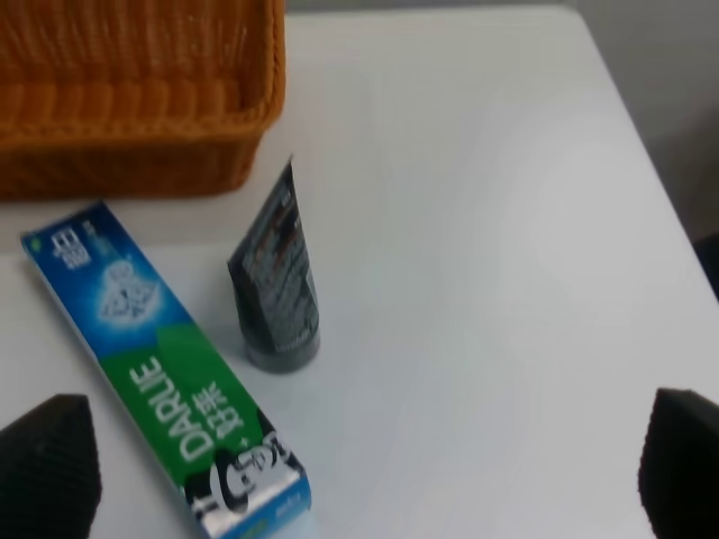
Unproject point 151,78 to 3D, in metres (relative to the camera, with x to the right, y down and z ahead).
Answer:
(-0.172, -0.163, 0.570)

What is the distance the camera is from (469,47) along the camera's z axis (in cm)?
63.3

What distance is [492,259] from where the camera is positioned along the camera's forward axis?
483 mm

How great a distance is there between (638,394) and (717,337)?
74 mm

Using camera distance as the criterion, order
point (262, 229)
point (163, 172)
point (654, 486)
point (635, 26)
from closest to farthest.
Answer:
point (654, 486) < point (262, 229) < point (163, 172) < point (635, 26)

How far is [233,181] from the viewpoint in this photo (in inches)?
19.83

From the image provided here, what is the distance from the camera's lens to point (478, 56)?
62.5 cm

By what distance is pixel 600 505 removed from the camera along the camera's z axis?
0.378 metres

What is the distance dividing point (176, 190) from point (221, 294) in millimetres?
96

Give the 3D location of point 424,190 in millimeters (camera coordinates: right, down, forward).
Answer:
(52, -64, 524)

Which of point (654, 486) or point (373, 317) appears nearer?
point (654, 486)

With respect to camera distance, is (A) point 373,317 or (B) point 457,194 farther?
(B) point 457,194

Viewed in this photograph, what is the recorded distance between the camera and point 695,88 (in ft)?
2.864

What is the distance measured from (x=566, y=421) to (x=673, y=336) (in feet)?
0.330

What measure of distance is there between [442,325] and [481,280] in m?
0.048

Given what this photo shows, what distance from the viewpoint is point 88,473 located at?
0.363 feet

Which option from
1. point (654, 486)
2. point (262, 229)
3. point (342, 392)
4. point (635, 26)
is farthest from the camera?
point (635, 26)

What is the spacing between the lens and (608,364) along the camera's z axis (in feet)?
1.418

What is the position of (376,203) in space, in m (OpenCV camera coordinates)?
(0.015, -0.053, 0.515)

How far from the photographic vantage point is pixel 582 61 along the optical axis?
0.622 m

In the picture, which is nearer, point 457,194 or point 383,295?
point 383,295

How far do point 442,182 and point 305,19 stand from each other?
0.244 meters

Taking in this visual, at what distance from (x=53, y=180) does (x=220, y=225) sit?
118 millimetres
